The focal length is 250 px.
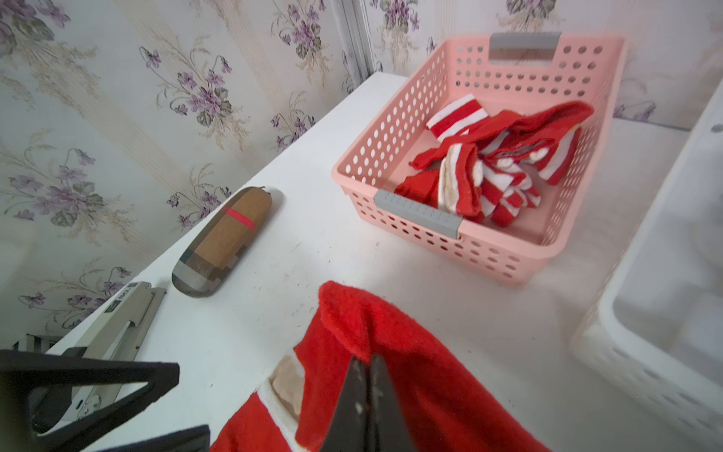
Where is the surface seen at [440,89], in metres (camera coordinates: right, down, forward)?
(0.121, -0.199, 0.399)

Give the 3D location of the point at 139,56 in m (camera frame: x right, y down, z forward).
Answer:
(-0.306, -0.213, 0.344)

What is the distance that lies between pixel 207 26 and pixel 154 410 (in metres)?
0.47

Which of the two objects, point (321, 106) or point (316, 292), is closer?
point (316, 292)

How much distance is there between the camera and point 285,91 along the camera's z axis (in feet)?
1.64

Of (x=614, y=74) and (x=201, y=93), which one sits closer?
(x=614, y=74)

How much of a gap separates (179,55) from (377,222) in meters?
0.37

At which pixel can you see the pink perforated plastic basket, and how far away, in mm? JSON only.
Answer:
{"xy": [391, 129], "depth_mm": 332}

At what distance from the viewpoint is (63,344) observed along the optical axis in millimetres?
345

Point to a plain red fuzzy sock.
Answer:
[423,344]

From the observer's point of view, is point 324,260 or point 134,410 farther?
point 324,260

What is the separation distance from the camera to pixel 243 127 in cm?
47.3

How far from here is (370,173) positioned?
322mm

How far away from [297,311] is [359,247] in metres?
0.10

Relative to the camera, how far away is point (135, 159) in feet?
1.26

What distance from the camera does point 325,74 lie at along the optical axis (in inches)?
21.42

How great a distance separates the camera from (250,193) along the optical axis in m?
0.37

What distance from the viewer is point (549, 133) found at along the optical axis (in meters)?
0.22

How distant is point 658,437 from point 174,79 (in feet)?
2.03
